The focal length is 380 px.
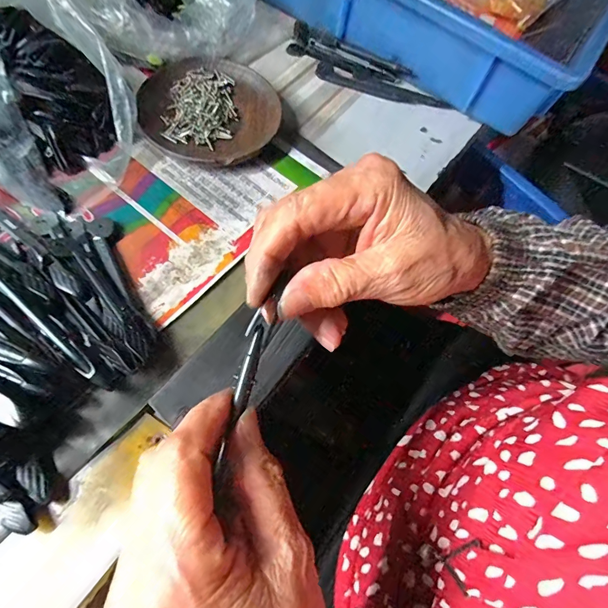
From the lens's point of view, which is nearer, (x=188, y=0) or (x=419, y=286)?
(x=419, y=286)

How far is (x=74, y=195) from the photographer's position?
0.28 meters

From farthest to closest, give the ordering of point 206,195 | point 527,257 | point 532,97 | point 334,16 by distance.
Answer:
point 334,16 → point 532,97 → point 206,195 → point 527,257

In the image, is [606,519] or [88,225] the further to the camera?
[88,225]

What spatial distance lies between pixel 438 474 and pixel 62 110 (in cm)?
38.3

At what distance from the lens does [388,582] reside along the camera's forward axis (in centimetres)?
26.7

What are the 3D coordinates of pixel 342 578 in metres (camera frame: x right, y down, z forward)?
(0.031, 0.222, 0.311)

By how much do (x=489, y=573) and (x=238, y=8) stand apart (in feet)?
1.56

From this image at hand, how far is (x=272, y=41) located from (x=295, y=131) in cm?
14.0

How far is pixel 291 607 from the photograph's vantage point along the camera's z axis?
0.428 feet

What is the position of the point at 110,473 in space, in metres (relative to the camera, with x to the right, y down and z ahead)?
(-0.103, 0.090, 0.205)

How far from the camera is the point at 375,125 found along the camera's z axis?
1.182ft

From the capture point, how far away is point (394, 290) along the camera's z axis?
6.78 inches

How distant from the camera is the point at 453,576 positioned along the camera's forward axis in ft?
0.71

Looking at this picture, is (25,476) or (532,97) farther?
(532,97)

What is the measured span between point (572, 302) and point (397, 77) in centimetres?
27.8

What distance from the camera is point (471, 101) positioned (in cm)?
36.7

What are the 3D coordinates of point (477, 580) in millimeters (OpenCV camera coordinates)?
(89, 142, 197)

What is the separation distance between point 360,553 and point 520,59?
16.46 inches

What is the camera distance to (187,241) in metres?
0.28

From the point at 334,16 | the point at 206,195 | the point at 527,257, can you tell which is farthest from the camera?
the point at 334,16

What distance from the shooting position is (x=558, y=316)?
0.25 m

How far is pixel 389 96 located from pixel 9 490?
422 mm
